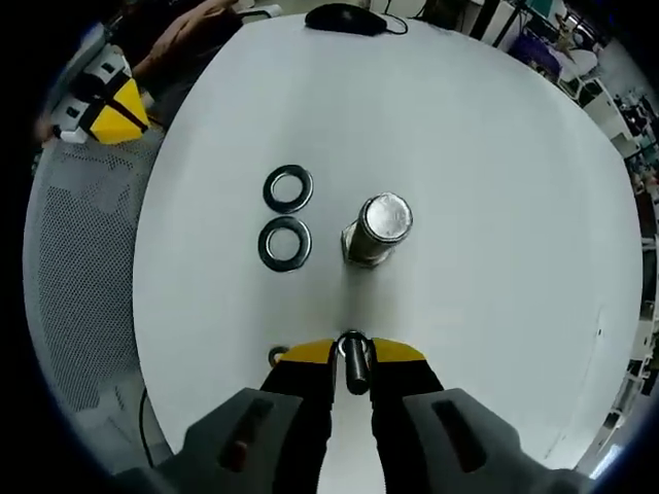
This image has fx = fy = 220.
Width-wise, the small steel washer at [289, 170] comes in at 36 millimetres.
Between the small steel washer at [289, 170] and the thick silver hex-based bolt at [383, 225], the one lying at greater depth is the small steel washer.
